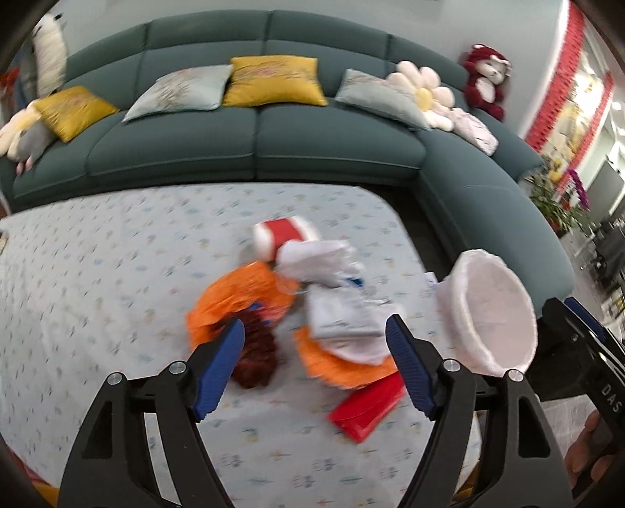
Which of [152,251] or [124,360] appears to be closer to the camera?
[124,360]

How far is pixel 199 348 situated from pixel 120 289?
289 mm

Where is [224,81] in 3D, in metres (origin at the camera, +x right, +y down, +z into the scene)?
(-0.389, -0.752, 0.801)

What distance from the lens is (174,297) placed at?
27.9 cm

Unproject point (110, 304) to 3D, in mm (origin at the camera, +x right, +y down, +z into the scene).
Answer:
(-284, 71, 244)

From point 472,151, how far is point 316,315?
1.298m

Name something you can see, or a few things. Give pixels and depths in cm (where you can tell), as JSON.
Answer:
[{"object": "red-and-white pack", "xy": [285, 230], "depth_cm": 33.0}, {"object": "orange bag", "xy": [234, 297], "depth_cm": 27.3}, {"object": "red packet", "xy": [367, 406], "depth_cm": 21.0}, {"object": "table", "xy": [98, 254]}]

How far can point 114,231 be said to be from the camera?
1.039 ft

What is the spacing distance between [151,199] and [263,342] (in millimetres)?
353

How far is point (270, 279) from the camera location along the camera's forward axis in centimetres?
29.7

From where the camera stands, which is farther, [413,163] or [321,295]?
[413,163]

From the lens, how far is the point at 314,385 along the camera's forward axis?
0.803ft

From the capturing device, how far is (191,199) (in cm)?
39.4

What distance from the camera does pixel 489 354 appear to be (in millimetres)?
259

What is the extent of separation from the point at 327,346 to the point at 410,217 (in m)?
1.121

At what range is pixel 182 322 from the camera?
0.852 ft

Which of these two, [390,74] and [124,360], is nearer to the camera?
[124,360]

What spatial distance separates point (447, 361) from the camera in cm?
7.4
